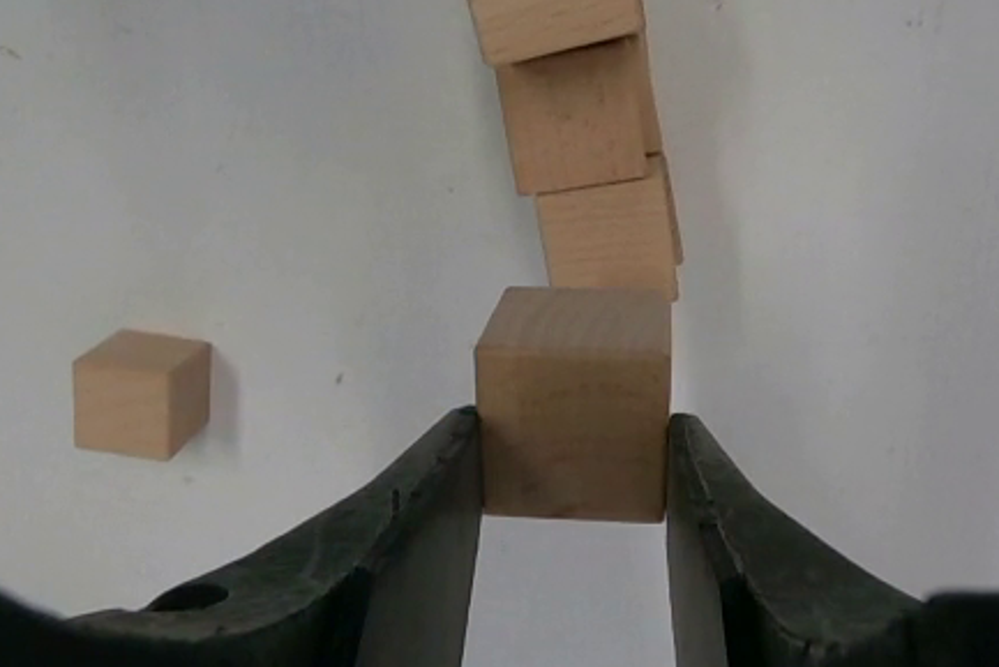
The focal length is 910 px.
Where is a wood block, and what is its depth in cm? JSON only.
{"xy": [571, 358], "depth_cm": 14.1}
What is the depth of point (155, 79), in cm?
27.0
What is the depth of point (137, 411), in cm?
27.4
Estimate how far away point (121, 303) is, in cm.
29.3
